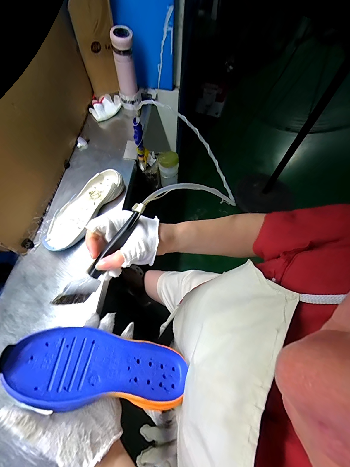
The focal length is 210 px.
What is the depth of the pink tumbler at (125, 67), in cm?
74.5
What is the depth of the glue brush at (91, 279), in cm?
26.9
